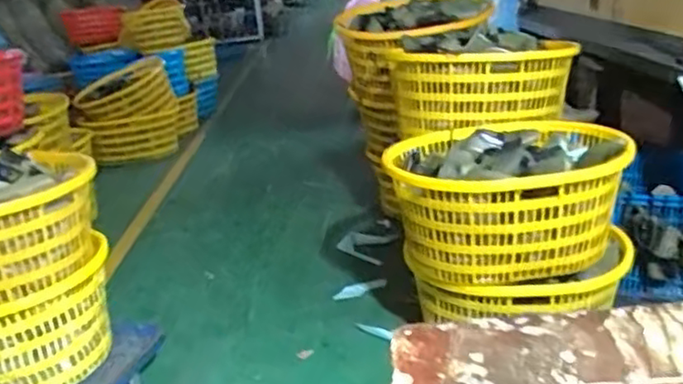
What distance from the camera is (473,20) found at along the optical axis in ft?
7.00

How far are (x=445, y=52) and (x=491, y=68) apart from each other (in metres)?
0.13

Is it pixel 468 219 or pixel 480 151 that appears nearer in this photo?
pixel 468 219

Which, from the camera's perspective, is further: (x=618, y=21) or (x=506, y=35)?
(x=618, y=21)

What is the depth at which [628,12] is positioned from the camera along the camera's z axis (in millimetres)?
2243

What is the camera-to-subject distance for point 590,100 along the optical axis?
2620 millimetres

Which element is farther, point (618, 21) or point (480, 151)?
point (618, 21)

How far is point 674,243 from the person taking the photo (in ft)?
5.59

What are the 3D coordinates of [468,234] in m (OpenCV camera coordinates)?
(0.288, 0.097, 1.453)

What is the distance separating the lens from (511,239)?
143.5 cm

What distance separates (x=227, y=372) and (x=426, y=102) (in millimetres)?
940

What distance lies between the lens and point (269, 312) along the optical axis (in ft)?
6.80

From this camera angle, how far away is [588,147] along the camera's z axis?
5.142 feet

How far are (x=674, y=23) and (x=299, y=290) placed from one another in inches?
57.76

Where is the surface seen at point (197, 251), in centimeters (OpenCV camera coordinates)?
(-55.8, 22.9, 247.7)

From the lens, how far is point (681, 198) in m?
1.75

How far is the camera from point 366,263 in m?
2.20

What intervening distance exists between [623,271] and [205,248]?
155.3cm

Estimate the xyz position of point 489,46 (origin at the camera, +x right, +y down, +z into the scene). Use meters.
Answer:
(0.421, -0.414, 1.826)

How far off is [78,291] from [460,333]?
105.7 centimetres

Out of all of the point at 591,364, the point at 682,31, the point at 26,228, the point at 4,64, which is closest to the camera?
the point at 591,364

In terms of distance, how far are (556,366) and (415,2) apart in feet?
6.28

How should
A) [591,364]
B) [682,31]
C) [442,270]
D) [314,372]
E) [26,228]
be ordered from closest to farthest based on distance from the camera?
[591,364] → [26,228] → [442,270] → [314,372] → [682,31]
